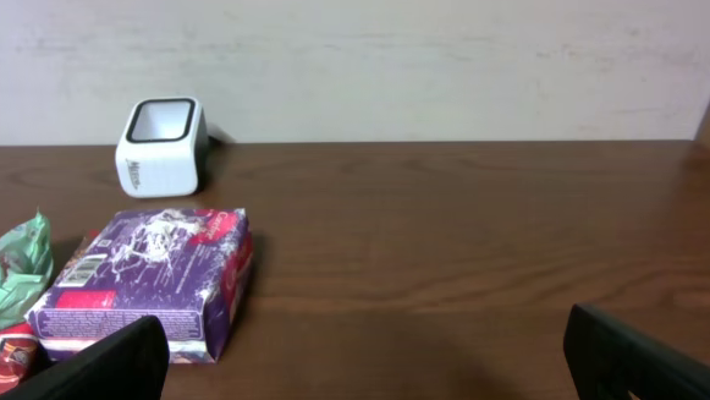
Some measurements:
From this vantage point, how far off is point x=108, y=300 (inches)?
10.0 inches
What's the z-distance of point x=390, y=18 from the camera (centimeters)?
53.2 centimeters
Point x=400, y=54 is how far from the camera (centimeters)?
55.5 centimeters
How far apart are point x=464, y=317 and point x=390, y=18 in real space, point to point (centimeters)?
40.3 centimeters
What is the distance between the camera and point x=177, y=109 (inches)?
19.5 inches
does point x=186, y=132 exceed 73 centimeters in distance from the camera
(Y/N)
N
